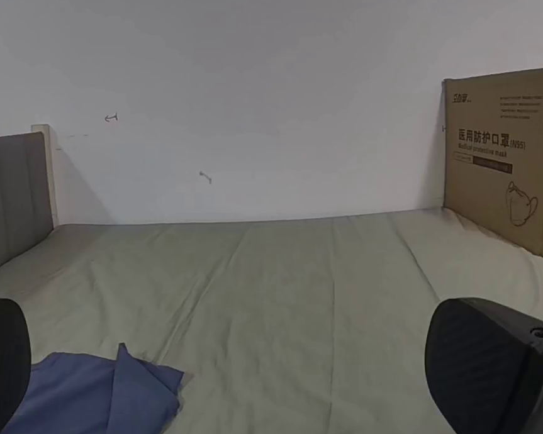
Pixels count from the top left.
For the point at (233, 278) and the point at (328, 416), whose distance to the camera is larger?
The point at (233, 278)

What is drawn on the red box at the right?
The box is brown; it shows a mask.

I'd like the distance from the camera to the point at (379, 222).
47.9 in

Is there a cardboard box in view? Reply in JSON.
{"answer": "yes"}

I'm trying to figure out if the point at (239, 344) or the shirt located at (78, 429) is closer to the camera. Which?
The shirt located at (78, 429)

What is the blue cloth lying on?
The greenish sheet

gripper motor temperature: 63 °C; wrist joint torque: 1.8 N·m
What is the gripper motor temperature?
The gripper motor temperature is 63 °C.

